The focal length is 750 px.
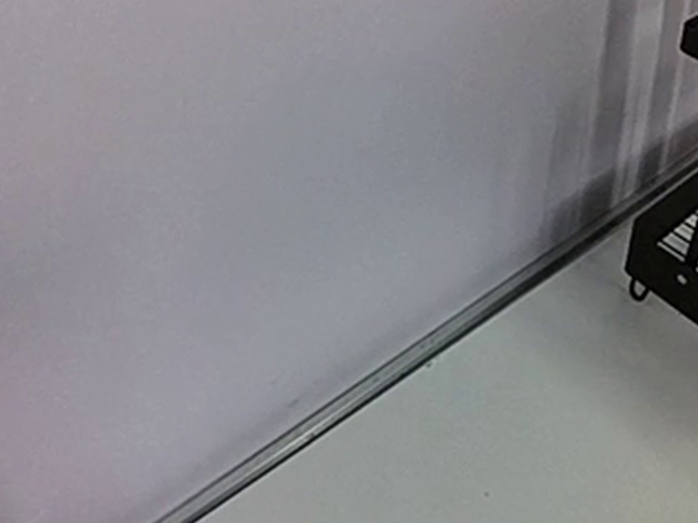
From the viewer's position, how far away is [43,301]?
0.373m

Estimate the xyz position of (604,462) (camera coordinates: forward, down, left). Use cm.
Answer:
(49.5, 14.2, -17.8)

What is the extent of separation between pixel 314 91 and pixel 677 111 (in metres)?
0.416

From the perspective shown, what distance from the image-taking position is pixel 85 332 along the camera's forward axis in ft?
1.320

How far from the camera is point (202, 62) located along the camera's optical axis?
35.8 centimetres

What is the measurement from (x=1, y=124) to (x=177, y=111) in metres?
0.090

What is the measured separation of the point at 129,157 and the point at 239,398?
0.691ft

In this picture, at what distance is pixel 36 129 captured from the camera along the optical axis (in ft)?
1.057

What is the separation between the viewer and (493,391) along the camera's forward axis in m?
0.551

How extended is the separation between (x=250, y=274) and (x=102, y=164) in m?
0.131

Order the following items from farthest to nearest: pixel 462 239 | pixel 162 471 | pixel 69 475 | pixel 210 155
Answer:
pixel 462 239
pixel 162 471
pixel 69 475
pixel 210 155

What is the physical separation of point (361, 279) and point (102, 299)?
19.1 centimetres

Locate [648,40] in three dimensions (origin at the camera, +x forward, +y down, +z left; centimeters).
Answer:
(57.2, -18.7, -24.3)

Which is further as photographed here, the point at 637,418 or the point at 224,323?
the point at 637,418

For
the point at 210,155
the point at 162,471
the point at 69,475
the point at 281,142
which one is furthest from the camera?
the point at 162,471

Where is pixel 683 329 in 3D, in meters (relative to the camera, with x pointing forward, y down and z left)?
(0.565, 0.055, -0.270)

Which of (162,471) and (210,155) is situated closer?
(210,155)

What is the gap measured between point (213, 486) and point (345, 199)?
0.768ft

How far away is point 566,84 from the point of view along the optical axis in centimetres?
54.1

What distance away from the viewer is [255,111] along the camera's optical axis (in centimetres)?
39.4

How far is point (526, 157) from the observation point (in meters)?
0.561

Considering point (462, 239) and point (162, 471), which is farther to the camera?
point (462, 239)

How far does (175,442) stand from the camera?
19.52 inches
